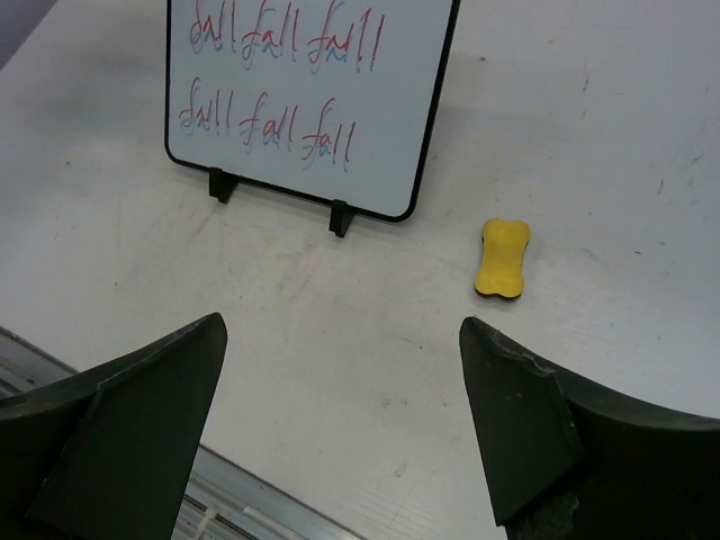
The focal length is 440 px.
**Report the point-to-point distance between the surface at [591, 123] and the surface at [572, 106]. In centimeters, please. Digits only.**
2.7

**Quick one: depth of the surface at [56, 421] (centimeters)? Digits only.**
6.8

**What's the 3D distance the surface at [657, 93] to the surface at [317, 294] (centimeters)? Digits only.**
38.3

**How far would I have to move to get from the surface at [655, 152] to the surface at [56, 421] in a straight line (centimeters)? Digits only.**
48.2

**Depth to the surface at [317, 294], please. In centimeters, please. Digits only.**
42.3

